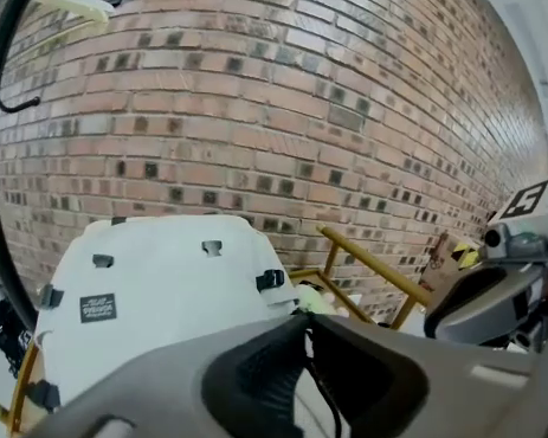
Along the camera's viewing axis, pixel (309,326) is 3.7 inches out.
Along the camera's viewing axis, pixel (229,317) is 8.2 inches out.
Pixel (242,257) has a depth from the camera of 11.3 inches.
The segment joining pixel (242,257) and pixel (309,326) has a length of 8.1 inches.
Of pixel (406,264) and pixel (451,146), the more remote from the camera is pixel (406,264).
The distance between the lens and pixel (336,277) is 26.1 inches.
Straight-line distance, pixel (302,234) to pixel (406,264): 23.2 inches.
Looking through the camera, pixel (302,234) is about 22.7 inches away.
